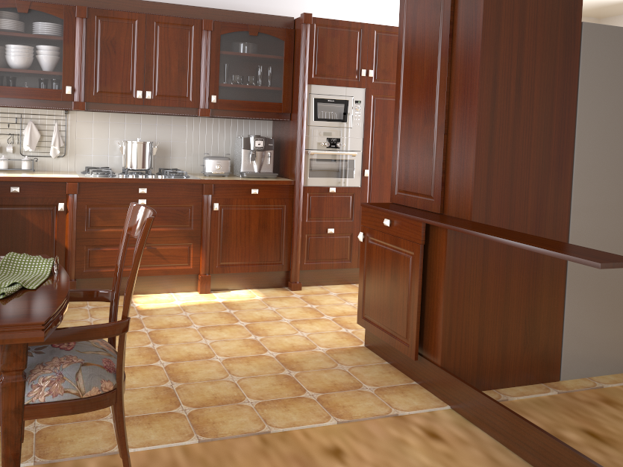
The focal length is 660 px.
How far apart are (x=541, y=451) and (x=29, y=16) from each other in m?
3.84

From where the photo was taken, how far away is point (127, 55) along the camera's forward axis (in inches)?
174

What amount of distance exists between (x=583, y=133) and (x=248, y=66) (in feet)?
8.19

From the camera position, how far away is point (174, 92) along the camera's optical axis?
458 cm

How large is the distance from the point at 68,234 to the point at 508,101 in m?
2.91

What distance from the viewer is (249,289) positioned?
16.1 feet

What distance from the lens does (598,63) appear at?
10.3 ft

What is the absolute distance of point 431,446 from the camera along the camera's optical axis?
2604 millimetres

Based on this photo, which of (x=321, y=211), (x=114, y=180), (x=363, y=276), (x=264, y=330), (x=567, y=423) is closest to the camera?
(x=567, y=423)

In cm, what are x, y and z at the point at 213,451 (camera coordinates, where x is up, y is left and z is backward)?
(-79, 36, -249)

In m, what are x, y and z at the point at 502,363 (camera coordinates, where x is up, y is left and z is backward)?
(-0.61, -0.90, -3.17)

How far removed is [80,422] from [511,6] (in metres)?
2.53

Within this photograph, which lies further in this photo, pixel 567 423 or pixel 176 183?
pixel 176 183

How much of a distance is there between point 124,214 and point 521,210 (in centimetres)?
264

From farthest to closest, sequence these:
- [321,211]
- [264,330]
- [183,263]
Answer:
[321,211] → [183,263] → [264,330]

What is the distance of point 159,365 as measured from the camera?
3.30 meters

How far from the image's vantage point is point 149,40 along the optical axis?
4457 mm

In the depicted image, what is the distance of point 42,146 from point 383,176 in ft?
8.39

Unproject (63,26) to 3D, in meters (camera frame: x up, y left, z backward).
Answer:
(1.36, 1.64, -4.25)

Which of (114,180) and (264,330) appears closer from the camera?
(264,330)

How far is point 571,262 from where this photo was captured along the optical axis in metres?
3.25

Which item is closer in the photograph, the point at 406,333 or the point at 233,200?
the point at 406,333

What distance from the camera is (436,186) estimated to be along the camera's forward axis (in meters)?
3.21
